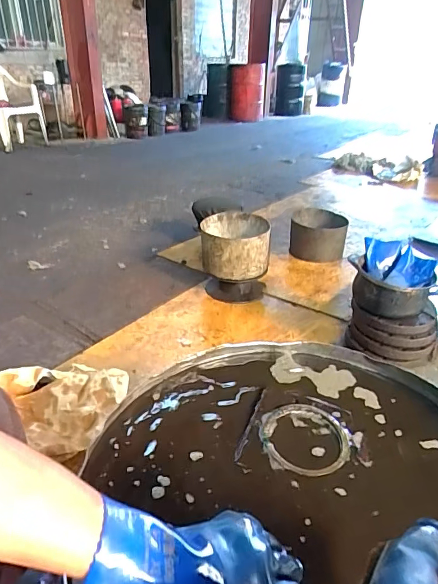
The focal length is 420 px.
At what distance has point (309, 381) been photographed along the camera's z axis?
710mm

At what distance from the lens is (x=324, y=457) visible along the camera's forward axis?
1.878 feet

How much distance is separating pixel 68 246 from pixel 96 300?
53.4 cm

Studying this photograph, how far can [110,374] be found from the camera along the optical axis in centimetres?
111.8

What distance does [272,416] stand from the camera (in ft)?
2.070

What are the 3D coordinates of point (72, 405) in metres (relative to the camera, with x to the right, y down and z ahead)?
(-0.362, 0.281, 1.033)

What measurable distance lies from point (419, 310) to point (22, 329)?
134.3 cm

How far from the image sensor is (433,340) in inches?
51.32

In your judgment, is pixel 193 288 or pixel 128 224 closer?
pixel 193 288

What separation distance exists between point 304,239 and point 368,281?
83.5 cm

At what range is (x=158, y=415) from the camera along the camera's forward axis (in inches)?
25.17

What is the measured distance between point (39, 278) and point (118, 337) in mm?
616

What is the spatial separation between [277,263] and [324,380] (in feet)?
4.393

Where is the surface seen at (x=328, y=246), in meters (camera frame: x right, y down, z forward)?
(0.529, -0.220, 2.010)

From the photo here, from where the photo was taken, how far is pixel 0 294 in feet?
5.598

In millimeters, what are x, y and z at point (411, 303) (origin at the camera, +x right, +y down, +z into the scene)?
(570, 34, 1236)

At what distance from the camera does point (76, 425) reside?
40.39 inches

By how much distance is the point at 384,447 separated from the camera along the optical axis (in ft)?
1.944

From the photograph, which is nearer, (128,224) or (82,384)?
(82,384)

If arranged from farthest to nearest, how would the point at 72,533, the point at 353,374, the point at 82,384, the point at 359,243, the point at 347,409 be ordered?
the point at 359,243 > the point at 82,384 > the point at 353,374 > the point at 347,409 > the point at 72,533

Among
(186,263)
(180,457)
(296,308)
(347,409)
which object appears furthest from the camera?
(186,263)

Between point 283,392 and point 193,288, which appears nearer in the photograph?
point 283,392

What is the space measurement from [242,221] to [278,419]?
4.218 ft
